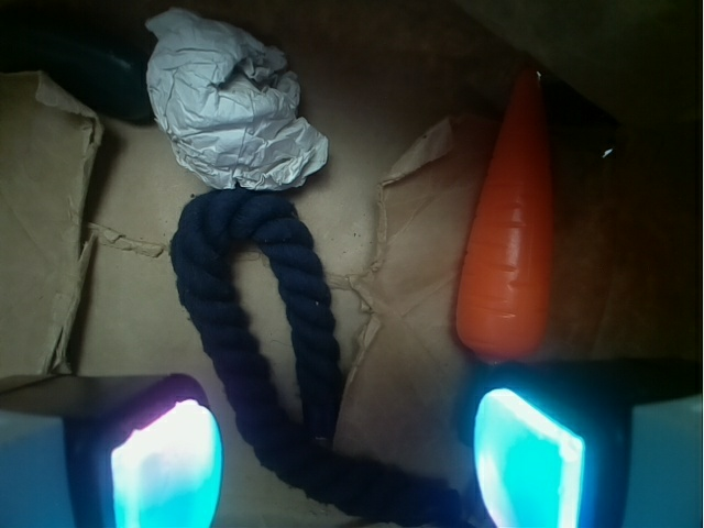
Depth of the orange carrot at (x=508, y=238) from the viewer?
12.1 cm.
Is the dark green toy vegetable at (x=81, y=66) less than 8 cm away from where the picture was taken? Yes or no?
No.
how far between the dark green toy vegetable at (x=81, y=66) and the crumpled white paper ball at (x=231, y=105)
6.4 cm.
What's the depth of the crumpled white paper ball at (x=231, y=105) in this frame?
9.2 cm.
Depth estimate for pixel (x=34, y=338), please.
13.4 cm.
